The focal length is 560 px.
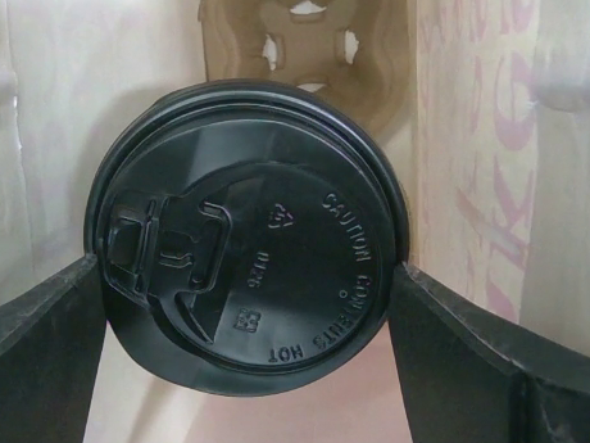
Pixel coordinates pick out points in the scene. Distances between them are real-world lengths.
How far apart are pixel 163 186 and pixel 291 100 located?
37 millimetres

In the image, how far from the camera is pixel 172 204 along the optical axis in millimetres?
134

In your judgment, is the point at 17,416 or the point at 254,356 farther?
the point at 254,356

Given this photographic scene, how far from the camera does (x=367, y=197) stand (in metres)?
0.136

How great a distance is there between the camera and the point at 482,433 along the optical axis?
0.089 meters

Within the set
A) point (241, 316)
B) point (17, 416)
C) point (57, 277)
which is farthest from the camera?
point (241, 316)

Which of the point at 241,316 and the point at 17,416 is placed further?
the point at 241,316

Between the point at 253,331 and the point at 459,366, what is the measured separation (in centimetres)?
6.3

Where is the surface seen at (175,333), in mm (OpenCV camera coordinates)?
(-31, 29, 144)

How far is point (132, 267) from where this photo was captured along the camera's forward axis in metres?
0.136

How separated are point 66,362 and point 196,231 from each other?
1.70 inches

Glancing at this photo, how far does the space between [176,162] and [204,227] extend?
0.018 meters

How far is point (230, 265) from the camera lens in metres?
0.141

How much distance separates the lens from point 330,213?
5.43 inches

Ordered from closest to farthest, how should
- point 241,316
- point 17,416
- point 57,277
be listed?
point 17,416 < point 57,277 < point 241,316

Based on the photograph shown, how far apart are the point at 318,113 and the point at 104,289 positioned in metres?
0.070

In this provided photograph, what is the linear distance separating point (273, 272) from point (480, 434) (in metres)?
0.067

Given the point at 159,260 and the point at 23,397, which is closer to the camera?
the point at 23,397

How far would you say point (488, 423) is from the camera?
0.285ft

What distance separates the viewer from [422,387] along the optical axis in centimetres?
11.9

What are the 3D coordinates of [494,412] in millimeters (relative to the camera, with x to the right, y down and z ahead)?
(29, 28, 85)

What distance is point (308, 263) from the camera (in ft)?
0.468

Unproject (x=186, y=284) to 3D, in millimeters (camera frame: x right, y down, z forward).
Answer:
(-28, 16, 140)
